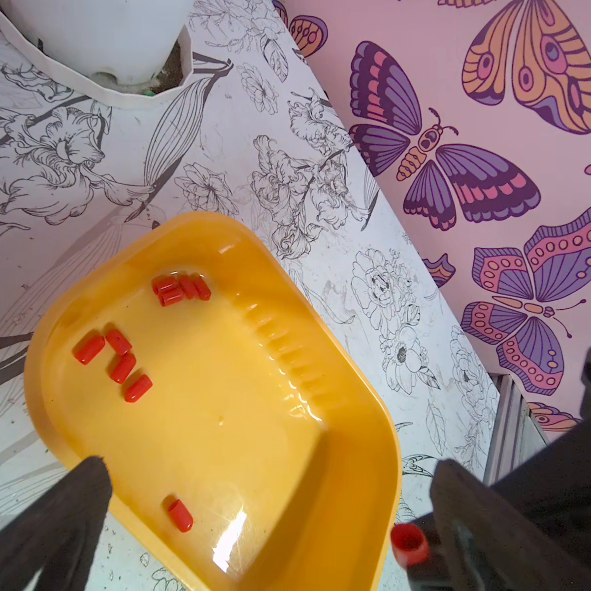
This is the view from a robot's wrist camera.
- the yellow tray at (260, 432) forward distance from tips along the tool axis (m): 0.127
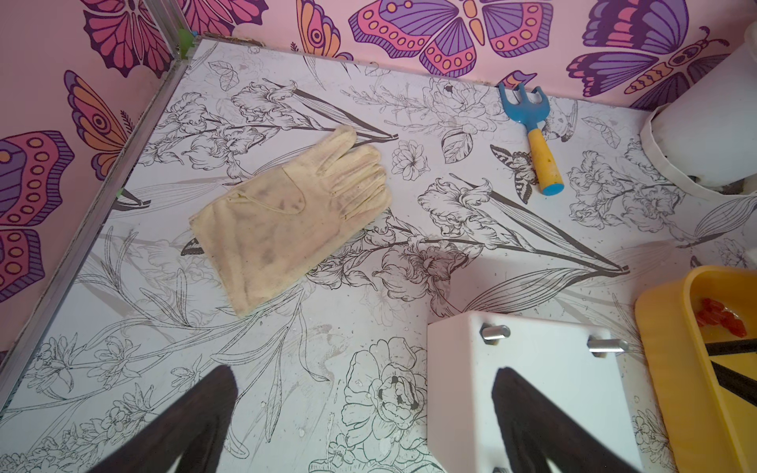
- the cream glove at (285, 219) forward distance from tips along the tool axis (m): 0.232
